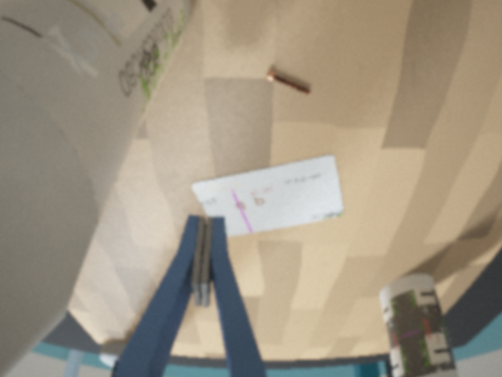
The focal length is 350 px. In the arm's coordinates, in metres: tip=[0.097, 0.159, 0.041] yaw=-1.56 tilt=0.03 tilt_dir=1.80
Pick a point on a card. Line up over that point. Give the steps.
Card: at (273, 195)
Spot straight below the gripper: (221, 127)
Gap right in the picture: about 0.032 m
Gap up in the picture: about -0.049 m
Picture right, in the arm's axes = (cos(yaw), sin(yaw)) = (cos(-1.56), sin(-1.56)) = (0.011, -1.000)
Picture up, in the arm's axes = (-sin(yaw), cos(yaw)) = (1.000, 0.011)
Move = gap right * picture right + gap up * picture up = 0.032 * (0.011, -1.000) + (-0.049) * (1.000, 0.011) = (-0.049, -0.033) m
Target = tip + move = (0.097, 0.159) + (-0.049, -0.033) = (0.048, 0.126) m
Length of the move = sqrt((-0.049)^2 + (-0.033)^2) = 0.059 m
Lined up to begin with (within 0.02 m)? 0.059 >= 0.02, so no
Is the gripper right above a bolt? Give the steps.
Bolt: at (288, 82)
Spot straight below the gripper: (221, 127)
Gap right in the picture: about 0.032 m
Gap up in the picture: about 0.030 m
Picture right, in the arm's axes = (cos(yaw), sin(yaw)) = (cos(-1.56), sin(-1.56)) = (0.011, -1.000)
Picture up, in the arm's axes = (-sin(yaw), cos(yaw)) = (1.000, 0.011)
Move = gap right * picture right + gap up * picture up = 0.032 * (0.011, -1.000) + 0.030 * (1.000, 0.011) = (0.030, -0.032) m
Target = tip + move = (0.097, 0.159) + (0.030, -0.032) = (0.127, 0.127) m
Length of the move = sqrt(0.030^2 + (-0.032)^2) = 0.044 m
Lined up (within 0.02 m)? 0.044 >= 0.02, so no
